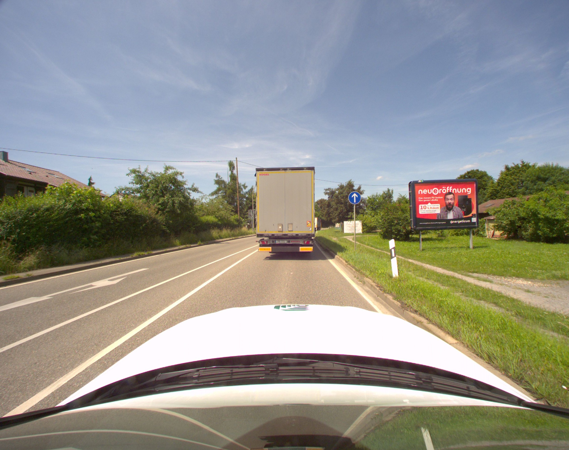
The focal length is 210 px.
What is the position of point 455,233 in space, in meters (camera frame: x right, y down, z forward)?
(16.67, 1.01, 21.29)

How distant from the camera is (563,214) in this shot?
40.9ft

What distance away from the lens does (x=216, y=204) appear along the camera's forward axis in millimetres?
26661

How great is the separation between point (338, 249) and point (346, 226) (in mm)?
22180

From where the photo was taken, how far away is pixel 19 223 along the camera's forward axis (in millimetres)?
7496

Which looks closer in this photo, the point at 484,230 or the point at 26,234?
the point at 26,234

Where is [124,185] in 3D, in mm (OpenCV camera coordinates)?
(-12497, -2847, 16247)

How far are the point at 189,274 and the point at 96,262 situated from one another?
16.8 ft

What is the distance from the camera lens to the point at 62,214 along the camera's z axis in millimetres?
8655

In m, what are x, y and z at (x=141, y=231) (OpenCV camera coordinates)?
(-9.03, 0.48, 13.05)

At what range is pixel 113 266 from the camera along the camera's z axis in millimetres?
8283

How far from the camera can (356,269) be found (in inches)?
251

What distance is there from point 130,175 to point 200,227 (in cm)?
692

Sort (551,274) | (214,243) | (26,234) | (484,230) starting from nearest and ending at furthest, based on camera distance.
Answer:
(551,274), (26,234), (214,243), (484,230)

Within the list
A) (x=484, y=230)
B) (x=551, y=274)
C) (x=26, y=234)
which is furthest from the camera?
(x=484, y=230)

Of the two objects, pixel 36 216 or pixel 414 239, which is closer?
pixel 36 216

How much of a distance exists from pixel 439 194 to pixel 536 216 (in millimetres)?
7504

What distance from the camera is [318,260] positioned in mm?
9147

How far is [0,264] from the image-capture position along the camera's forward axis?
668cm

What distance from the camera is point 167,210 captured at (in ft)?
50.8

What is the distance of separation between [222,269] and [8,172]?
3056cm

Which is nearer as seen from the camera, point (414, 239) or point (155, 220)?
point (155, 220)

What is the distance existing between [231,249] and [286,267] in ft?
20.5
